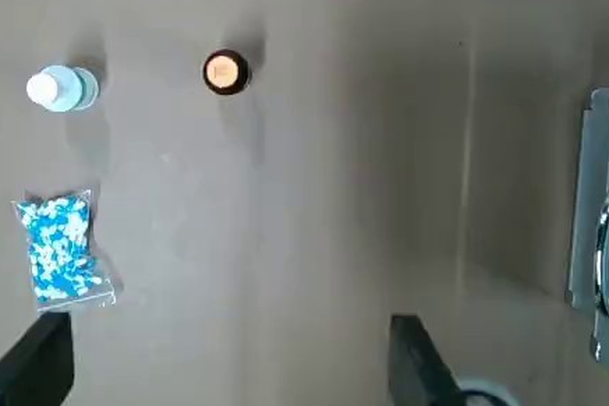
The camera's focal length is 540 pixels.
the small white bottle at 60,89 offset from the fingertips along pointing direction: 36.8 cm
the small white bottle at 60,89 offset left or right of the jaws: left: 19.2 cm
